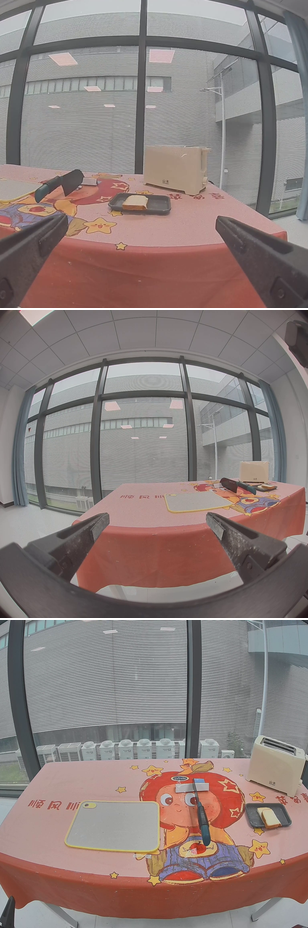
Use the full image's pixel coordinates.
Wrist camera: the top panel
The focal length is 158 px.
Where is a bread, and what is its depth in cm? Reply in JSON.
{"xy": [134, 202], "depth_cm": 37.0}
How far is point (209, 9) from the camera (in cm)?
153.9
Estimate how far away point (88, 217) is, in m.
0.33
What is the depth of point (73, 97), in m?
1.61
